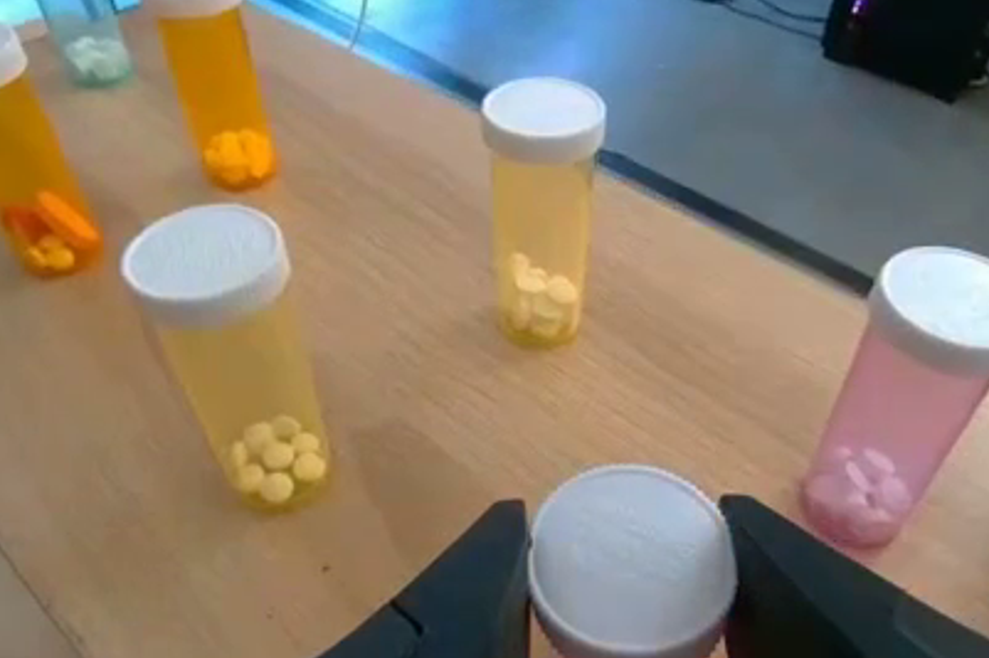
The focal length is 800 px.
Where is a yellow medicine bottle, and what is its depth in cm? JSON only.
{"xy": [205, 262], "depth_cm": 13.3}
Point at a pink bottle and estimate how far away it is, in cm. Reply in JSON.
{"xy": [950, 333], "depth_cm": 12.4}
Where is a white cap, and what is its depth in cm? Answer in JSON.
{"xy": [632, 555], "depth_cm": 9.3}
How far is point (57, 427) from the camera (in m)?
0.19
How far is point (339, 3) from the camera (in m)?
2.78
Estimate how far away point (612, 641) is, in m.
0.09
